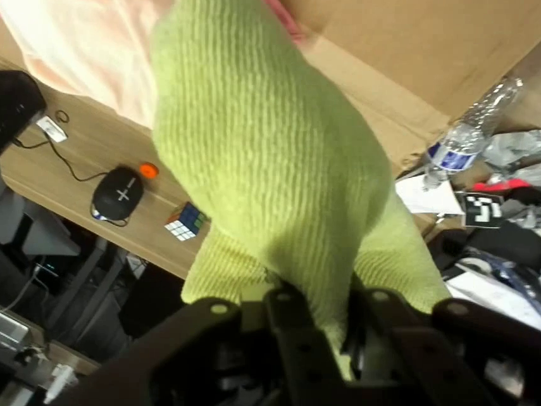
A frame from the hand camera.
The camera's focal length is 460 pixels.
Prompt: Depth order question: does the surface at 356,364 come after the surface at 467,272 going away from the camera? Reply YES or NO.
Response: NO.

Prompt: Need the farther of the surface at 85,144 and the surface at 233,164 from the camera.
Response: The surface at 85,144.

Prompt: Depth of the surface at 271,211 from the viewer?
Response: Approx. 5.2 inches.

Prompt: For this image, is the yellow-green cloth near 258,147 less than 13 inches away from the camera? Reply YES or NO.
Response: YES.

